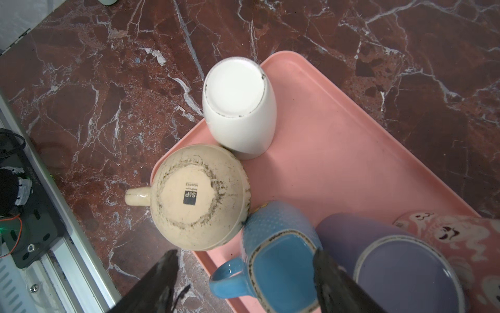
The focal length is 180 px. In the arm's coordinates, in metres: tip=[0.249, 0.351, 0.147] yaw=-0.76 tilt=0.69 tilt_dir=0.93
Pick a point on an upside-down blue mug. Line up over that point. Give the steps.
Upside-down blue mug: pixel (281, 260)
Where the gripper would land: (250, 242)
Gap right in the image ≈ 0.022 m
Gap up in the image ≈ -0.009 m
Image right, in the arm's axes = (cos(yaw), sin(yaw)) = (cos(-0.76), sin(-0.76)) = (0.725, -0.689)
Image up, in the arm's axes = (-sin(yaw), cos(yaw)) = (0.689, 0.725)
Move = gap right * image right + gap up * image up = 0.022 * (0.725, -0.689) + (-0.009) * (0.689, 0.725) = (0.010, -0.022) m
New position = tip + move = (0.249, 0.351) + (0.010, -0.022) = (0.259, 0.329) m
Distance to move = sqrt(0.010^2 + (-0.022)^2) = 0.024 m
Lined up already (within 0.02 m)? 0.024 >= 0.02, so no
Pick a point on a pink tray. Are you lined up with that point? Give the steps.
Pink tray: pixel (324, 135)
Where the gripper would land: (250, 242)
Gap right in the image ≈ 0.092 m
Gap up in the image ≈ 0.108 m
Image right, in the arm's axes = (cos(yaw), sin(yaw)) = (cos(-0.76), sin(-0.76)) = (0.725, -0.689)
Image up, in the arm's axes = (-sin(yaw), cos(yaw)) = (0.689, 0.725)
Move = gap right * image right + gap up * image up = 0.092 * (0.725, -0.689) + 0.108 * (0.689, 0.725) = (0.141, 0.015) m
New position = tip + move = (0.249, 0.351) + (0.141, 0.015) = (0.390, 0.366) m
Distance to move = sqrt(0.141^2 + 0.015^2) = 0.142 m
Lined up (within 0.02 m)? 0.142 >= 0.02, so no
